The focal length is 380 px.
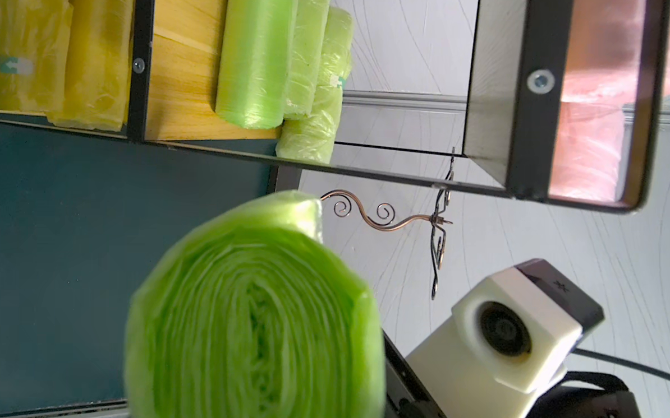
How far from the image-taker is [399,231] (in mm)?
931

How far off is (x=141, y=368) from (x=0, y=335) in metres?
0.325

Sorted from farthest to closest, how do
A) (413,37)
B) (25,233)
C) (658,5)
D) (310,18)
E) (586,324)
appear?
(413,37)
(25,233)
(310,18)
(586,324)
(658,5)

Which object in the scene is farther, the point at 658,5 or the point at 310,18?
the point at 310,18

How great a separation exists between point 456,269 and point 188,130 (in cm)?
79.1

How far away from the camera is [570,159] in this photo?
0.152 meters

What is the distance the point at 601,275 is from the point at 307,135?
790 mm

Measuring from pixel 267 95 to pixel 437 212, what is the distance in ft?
2.460

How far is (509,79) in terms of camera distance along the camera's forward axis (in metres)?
0.149

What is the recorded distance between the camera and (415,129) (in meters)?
1.006

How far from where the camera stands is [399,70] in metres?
0.945

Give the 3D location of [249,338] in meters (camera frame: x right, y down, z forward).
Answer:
(-0.017, 0.023, 0.075)

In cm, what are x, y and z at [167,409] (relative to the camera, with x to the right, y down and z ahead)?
(-3.0, 3.3, 6.8)

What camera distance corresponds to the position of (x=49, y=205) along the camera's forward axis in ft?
0.973

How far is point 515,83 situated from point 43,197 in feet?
1.143

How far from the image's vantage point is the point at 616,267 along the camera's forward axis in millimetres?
876

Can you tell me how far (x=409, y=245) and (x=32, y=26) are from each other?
82.5cm

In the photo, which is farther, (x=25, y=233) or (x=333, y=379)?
(x=25, y=233)

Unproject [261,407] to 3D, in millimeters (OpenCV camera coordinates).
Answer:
(-14, 33, 72)

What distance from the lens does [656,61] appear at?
13.2 centimetres

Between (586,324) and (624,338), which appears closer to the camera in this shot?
(586,324)

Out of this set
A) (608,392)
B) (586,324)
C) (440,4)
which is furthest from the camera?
(440,4)

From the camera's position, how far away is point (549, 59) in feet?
0.430
